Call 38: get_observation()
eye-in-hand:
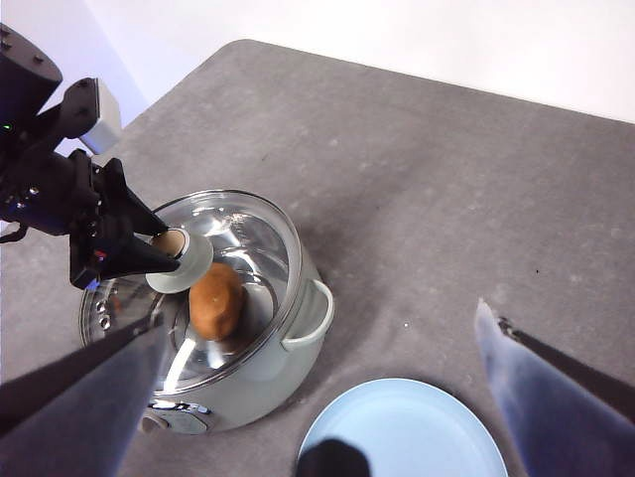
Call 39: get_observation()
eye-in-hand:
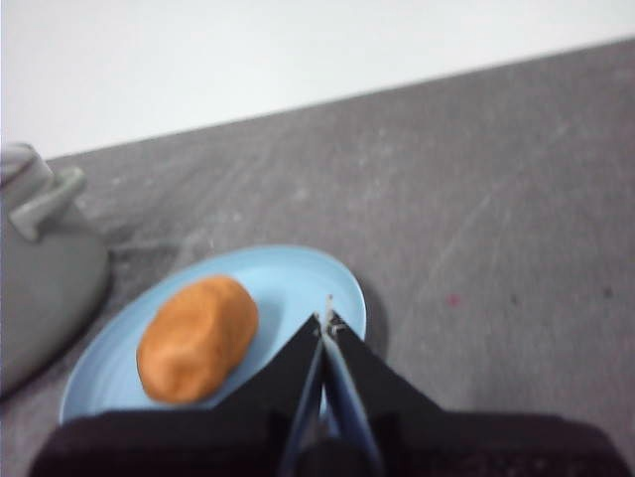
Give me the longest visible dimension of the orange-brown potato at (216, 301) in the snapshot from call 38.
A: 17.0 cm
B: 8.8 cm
B
